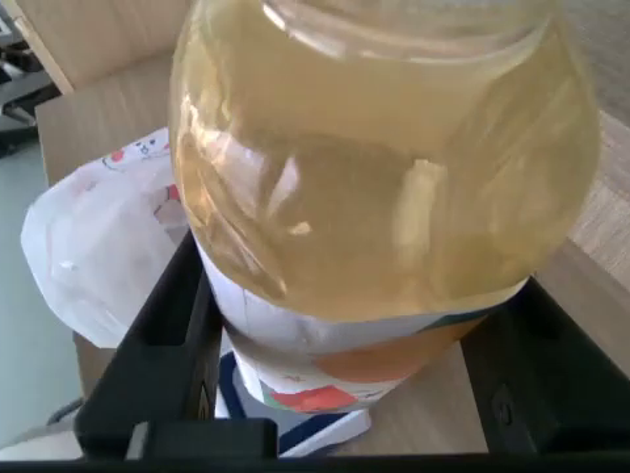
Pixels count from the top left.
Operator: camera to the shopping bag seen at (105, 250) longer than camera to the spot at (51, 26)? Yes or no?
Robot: no
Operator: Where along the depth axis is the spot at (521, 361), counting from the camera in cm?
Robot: ~7.7 centimeters
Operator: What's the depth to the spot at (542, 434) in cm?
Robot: ~7.0 centimeters
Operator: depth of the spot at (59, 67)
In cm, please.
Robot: ~64.8 centimeters
